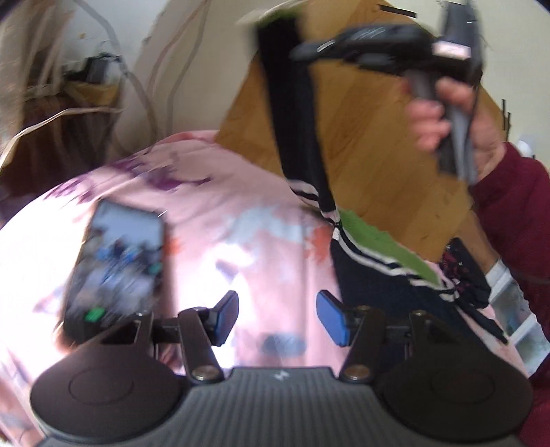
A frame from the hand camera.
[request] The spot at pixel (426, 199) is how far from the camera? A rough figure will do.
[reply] 25 inches
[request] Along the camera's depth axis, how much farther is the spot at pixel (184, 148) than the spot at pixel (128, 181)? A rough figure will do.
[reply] 7 inches
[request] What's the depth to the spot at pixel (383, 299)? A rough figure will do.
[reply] 13 inches
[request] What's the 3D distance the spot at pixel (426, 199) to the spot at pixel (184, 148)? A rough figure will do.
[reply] 25 inches
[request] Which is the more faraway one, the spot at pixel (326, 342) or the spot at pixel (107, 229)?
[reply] the spot at pixel (326, 342)
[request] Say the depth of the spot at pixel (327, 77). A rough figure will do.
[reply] 20 inches
